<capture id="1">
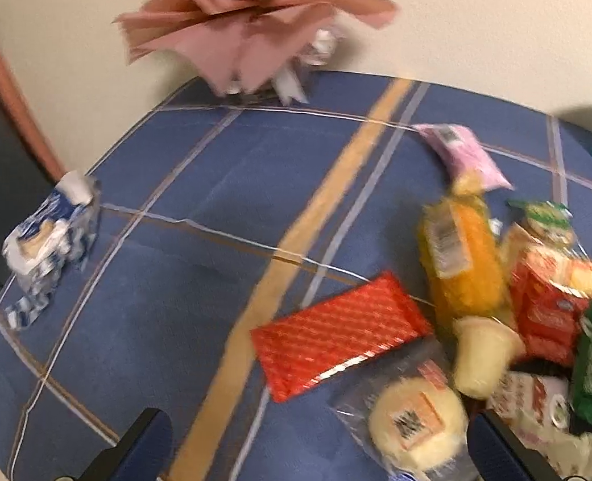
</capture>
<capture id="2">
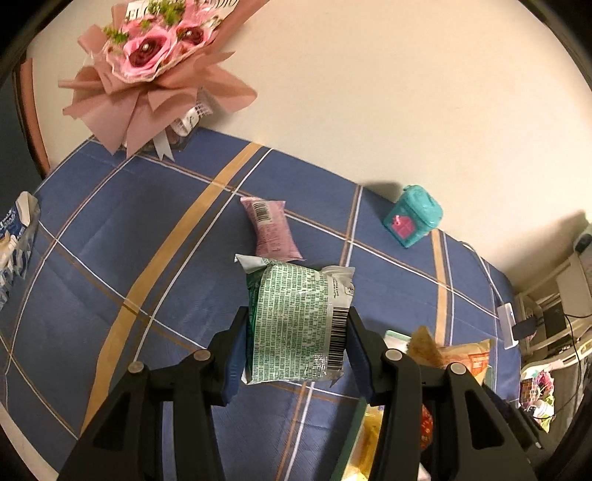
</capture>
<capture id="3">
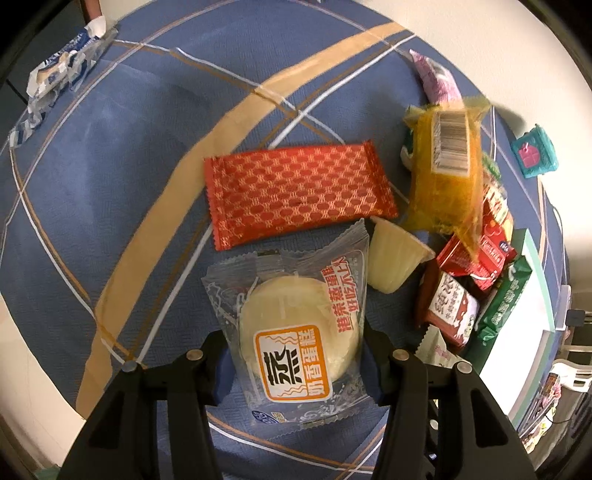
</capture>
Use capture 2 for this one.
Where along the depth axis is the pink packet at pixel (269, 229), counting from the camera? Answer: Approx. 28.4 centimetres
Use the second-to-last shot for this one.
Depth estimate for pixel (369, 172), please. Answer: Approx. 41.9 centimetres
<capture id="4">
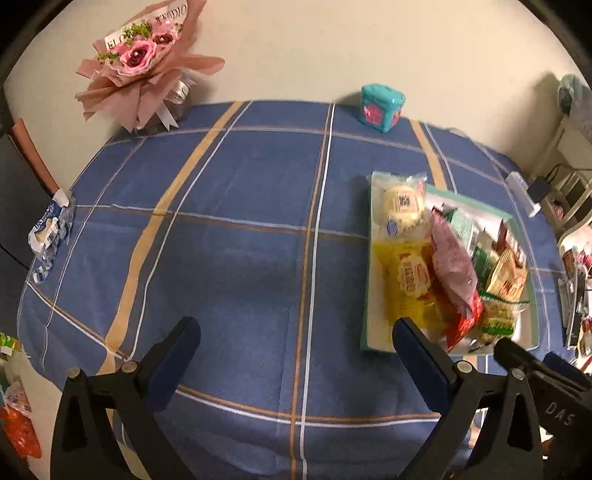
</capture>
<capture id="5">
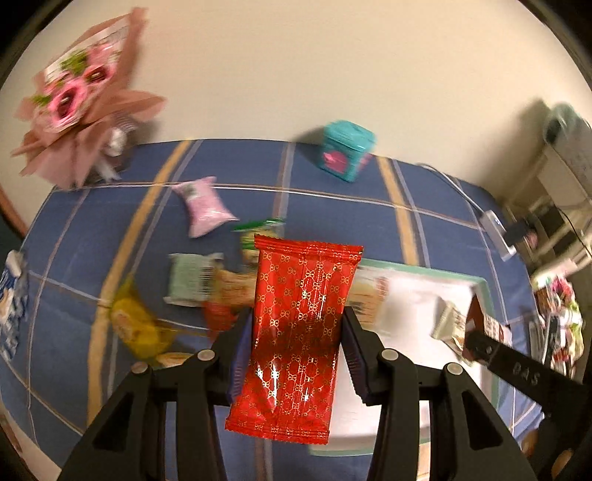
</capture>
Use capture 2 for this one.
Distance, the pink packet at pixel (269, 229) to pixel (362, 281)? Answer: Approx. 15.2 centimetres
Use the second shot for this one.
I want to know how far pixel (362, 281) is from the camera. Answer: Approx. 32.2 centimetres
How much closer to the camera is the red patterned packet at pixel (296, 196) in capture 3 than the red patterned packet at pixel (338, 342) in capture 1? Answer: 9.6 centimetres
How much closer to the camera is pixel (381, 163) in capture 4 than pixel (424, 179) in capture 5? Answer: 9.6 centimetres
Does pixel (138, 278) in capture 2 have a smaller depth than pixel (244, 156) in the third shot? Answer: Nope
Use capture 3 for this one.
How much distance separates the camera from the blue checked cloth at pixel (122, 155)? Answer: Approx. 12.1 centimetres
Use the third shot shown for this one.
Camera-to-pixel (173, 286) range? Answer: Approx. 12.1 centimetres
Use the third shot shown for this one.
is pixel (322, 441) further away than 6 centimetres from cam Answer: Yep
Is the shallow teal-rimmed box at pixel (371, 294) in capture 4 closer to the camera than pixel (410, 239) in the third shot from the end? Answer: Nope
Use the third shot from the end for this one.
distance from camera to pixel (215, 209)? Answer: Approx. 12.5 centimetres
